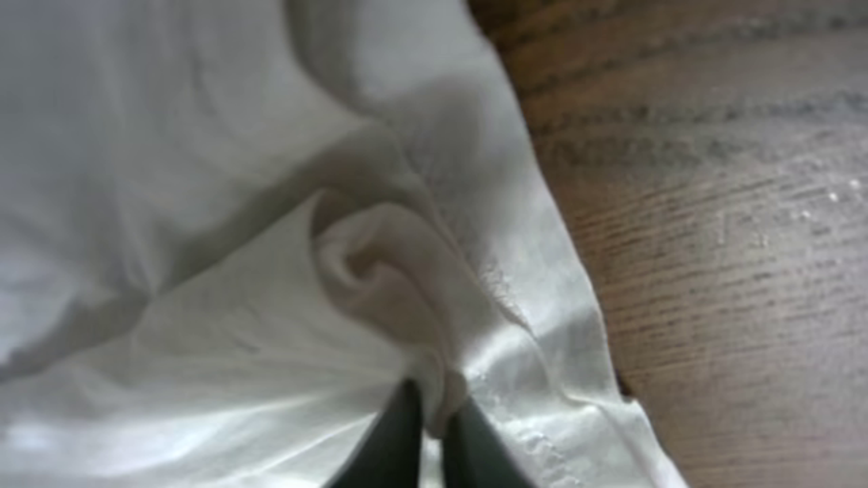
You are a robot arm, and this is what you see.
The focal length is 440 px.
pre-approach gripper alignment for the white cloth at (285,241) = left 26 mm; up 38 mm
